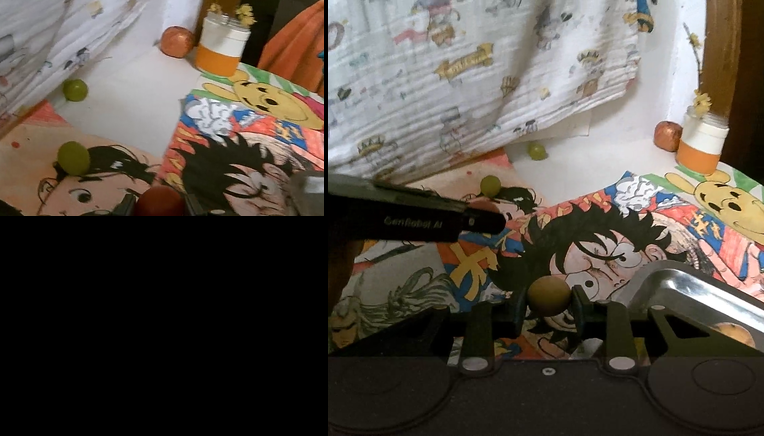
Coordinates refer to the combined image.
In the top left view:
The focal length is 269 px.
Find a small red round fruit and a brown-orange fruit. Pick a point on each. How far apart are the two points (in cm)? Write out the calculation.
Small red round fruit: pixel (158, 207), depth ≈ 12.7 cm
Brown-orange fruit: pixel (175, 42), depth ≈ 47.2 cm
Offset across the image ≈ 20.8 cm
Depth offset = 47.2 - 12.7 = 34.5 cm
Distance = sqrt(offset across the image^2 + depth offset^2) = sqrt(20.8^2 + 34.5^2) = 40.3 cm
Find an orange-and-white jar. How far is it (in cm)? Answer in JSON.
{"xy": [221, 48], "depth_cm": 42.6}
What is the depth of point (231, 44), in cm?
42.1
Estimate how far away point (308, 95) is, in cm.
49.3
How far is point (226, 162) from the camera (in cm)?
26.2
